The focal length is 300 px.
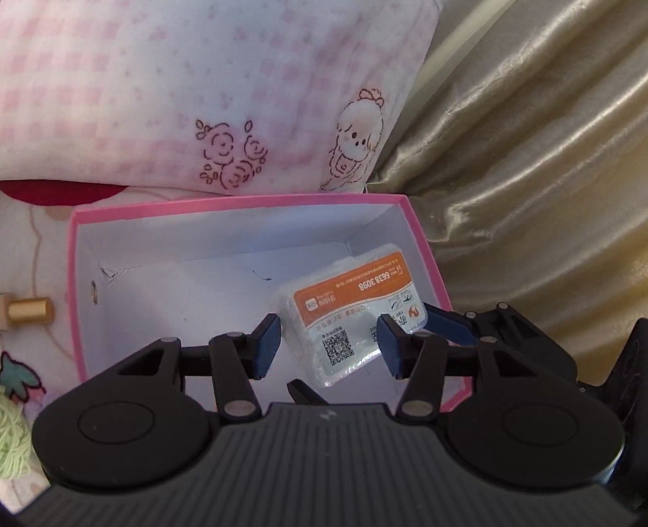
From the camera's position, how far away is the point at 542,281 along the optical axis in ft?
1.410

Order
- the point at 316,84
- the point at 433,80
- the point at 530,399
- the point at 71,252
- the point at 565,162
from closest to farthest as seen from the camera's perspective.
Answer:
the point at 530,399 < the point at 71,252 < the point at 316,84 < the point at 565,162 < the point at 433,80

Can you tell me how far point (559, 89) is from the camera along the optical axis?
0.346m

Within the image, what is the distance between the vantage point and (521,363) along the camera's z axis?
7.4 centimetres

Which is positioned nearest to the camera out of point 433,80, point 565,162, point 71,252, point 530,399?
point 530,399

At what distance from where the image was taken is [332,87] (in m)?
0.293

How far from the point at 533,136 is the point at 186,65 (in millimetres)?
488

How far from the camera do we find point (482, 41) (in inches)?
14.47

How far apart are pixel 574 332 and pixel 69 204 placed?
0.712m

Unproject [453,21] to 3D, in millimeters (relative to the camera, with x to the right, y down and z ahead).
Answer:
(279, -503, 481)

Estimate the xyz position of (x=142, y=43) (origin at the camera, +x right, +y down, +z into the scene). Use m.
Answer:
(-0.149, -0.167, 0.167)

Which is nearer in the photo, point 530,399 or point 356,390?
point 530,399

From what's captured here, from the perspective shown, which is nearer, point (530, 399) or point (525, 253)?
point (530, 399)

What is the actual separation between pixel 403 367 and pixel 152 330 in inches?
8.62

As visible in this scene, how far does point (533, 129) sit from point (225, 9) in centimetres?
48.5

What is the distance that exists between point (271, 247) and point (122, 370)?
0.770ft

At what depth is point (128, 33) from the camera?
153mm

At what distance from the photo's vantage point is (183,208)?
180 mm

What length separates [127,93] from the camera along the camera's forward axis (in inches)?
7.28

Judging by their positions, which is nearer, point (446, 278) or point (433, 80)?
point (433, 80)

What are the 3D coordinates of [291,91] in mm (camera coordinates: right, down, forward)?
(-35, -158, 271)

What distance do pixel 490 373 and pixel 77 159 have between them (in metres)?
0.306

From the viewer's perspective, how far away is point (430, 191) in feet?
1.849
